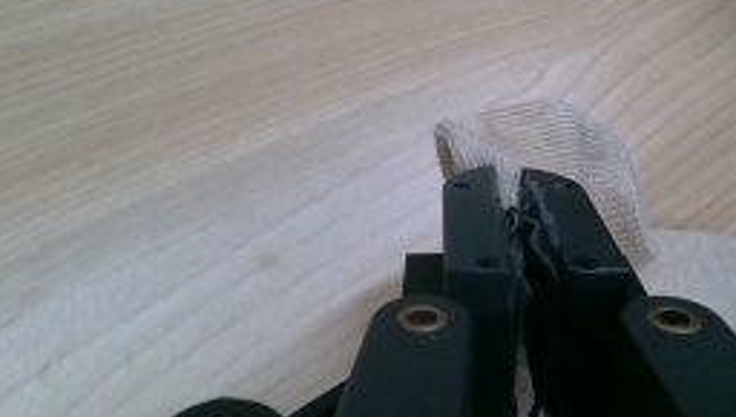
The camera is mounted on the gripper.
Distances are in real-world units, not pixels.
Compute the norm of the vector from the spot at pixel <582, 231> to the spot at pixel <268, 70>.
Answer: 12.4 centimetres or so.
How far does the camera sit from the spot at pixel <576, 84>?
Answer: I'd say 20.2 centimetres.
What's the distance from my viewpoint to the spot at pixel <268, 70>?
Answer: Close to 18.3 centimetres.
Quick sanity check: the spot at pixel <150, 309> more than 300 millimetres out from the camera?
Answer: No
